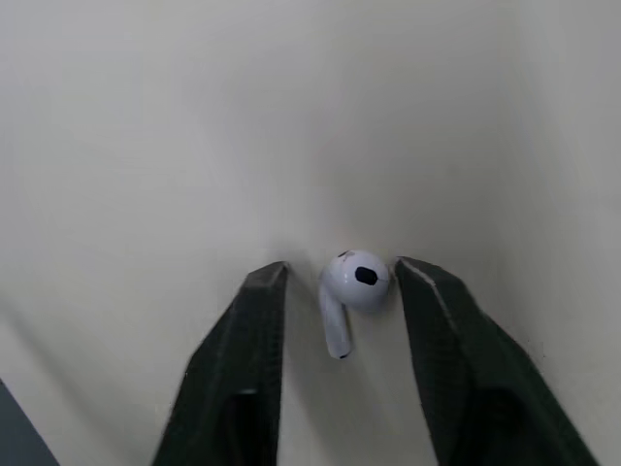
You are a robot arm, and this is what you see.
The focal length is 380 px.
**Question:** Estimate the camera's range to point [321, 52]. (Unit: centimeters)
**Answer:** 8.7

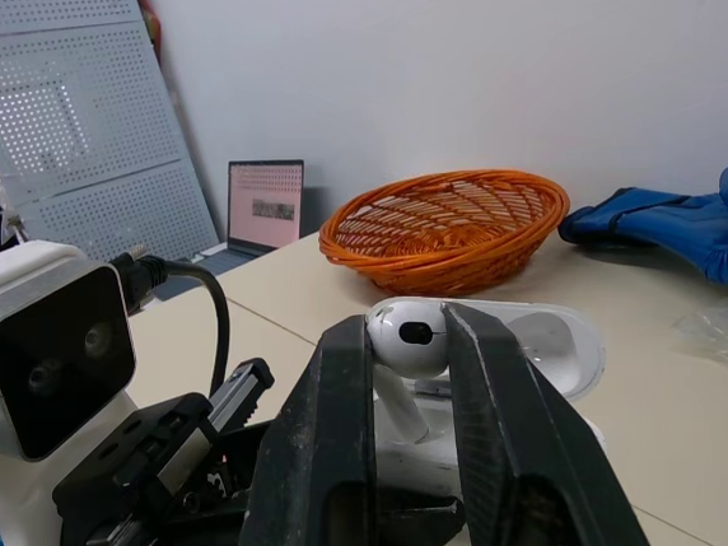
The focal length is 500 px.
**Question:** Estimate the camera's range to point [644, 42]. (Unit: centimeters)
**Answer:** 51.3

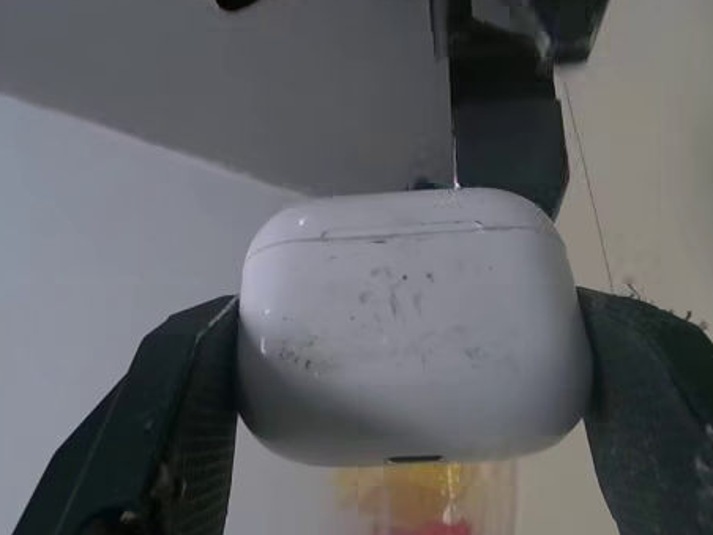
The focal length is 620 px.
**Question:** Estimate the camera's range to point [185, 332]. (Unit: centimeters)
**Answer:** 8.4

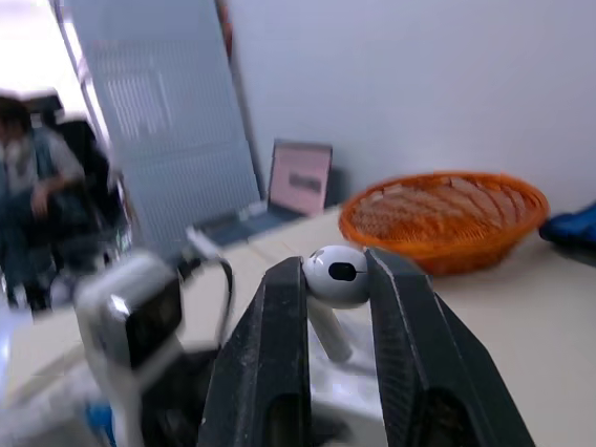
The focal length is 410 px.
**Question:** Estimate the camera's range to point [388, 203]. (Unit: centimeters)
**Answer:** 68.2

